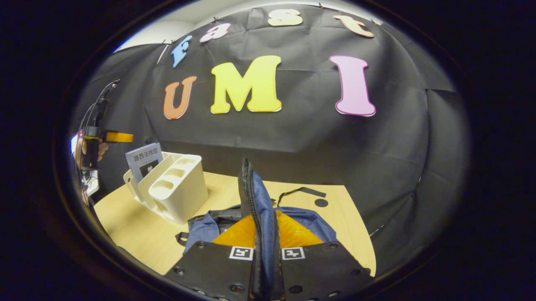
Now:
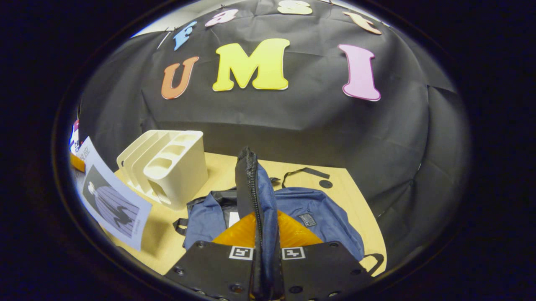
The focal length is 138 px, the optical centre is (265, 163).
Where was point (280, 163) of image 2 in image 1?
[277, 183]
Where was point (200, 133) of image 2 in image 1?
[199, 157]
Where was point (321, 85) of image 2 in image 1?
[314, 104]
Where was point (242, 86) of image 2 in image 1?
[237, 109]
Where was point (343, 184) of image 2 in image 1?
[339, 202]
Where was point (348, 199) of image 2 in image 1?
[343, 217]
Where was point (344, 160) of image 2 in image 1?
[341, 177]
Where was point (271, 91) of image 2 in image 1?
[265, 113]
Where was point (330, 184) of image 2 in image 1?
[325, 203]
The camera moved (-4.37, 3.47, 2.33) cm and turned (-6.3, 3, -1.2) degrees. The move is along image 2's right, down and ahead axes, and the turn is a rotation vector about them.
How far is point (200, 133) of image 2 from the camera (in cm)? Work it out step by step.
In image 1: (199, 157)
Lens distortion: too large to triangulate
Estimated depth ≈ 41.0 cm
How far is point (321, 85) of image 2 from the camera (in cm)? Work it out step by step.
In image 1: (314, 104)
Lens distortion: too large to triangulate
Estimated depth ≈ 40.4 cm
